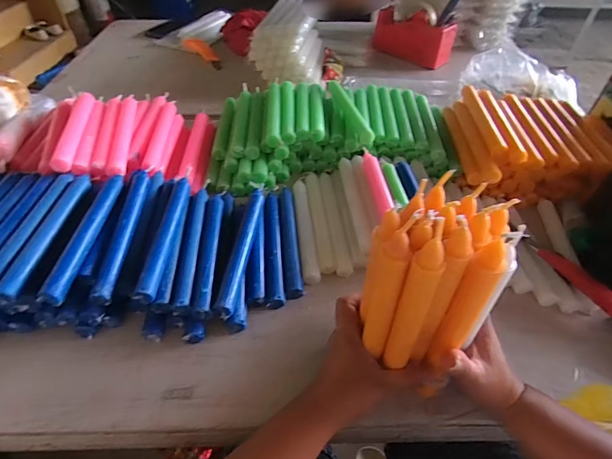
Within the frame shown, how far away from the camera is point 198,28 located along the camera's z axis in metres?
1.09

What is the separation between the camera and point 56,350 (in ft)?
1.40

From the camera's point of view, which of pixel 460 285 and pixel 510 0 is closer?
pixel 460 285

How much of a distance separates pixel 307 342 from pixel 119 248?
24.9 centimetres

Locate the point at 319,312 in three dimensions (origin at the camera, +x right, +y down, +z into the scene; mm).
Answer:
(16, 100, 461)

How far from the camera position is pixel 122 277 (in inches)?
17.43

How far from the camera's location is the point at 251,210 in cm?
52.7

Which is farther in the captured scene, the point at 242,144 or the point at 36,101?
the point at 36,101

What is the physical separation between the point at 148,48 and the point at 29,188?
0.68 metres

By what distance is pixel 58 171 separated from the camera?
1.696 ft

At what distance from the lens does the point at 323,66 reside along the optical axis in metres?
0.89

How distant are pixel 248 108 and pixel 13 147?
0.37m

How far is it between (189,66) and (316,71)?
33.2 centimetres

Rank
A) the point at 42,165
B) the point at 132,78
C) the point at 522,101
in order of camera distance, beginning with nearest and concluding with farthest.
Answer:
the point at 42,165
the point at 522,101
the point at 132,78

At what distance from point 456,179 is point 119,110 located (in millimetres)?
578

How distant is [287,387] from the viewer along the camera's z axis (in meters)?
0.41

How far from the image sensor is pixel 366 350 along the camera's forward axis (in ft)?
1.18

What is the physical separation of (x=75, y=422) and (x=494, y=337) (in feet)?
1.36

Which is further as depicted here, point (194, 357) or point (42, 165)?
point (42, 165)

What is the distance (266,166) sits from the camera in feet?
2.02

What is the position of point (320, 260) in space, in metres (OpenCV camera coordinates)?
(0.020, 0.041, 0.506)

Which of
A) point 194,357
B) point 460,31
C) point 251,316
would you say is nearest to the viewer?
point 194,357

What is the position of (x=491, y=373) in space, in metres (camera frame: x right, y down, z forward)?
(0.164, 0.128, 0.338)
